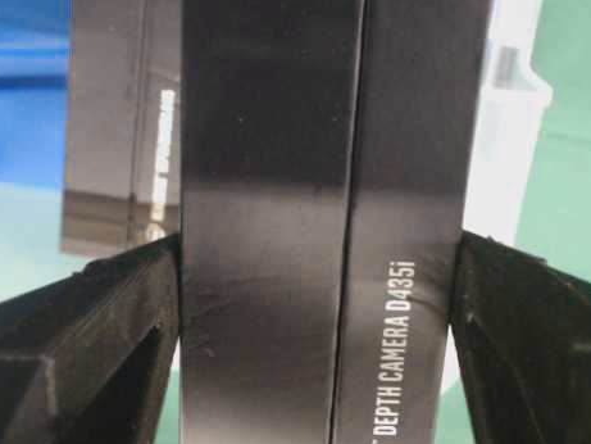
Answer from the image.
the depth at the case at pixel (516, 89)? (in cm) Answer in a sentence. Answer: Seen from the camera, the case at pixel (516, 89) lies at a depth of 30.5 cm.
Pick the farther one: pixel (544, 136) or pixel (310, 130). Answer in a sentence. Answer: Of the two, pixel (544, 136) and pixel (310, 130), the farther is pixel (544, 136).
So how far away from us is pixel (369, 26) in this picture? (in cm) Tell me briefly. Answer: Looking through the camera, pixel (369, 26) is about 13.4 cm away.
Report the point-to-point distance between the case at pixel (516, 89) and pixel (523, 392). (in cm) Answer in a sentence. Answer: As the crow flies, the case at pixel (516, 89) to pixel (523, 392) is 20.7 cm.
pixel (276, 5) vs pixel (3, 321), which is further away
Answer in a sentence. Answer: Ranking pixel (276, 5) and pixel (3, 321) by depth, the farther comes out as pixel (276, 5).
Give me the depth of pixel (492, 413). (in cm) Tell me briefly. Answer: Looking through the camera, pixel (492, 413) is about 13.0 cm away.
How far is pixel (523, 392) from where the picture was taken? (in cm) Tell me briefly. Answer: Judging by eye, pixel (523, 392) is 11.7 cm from the camera.
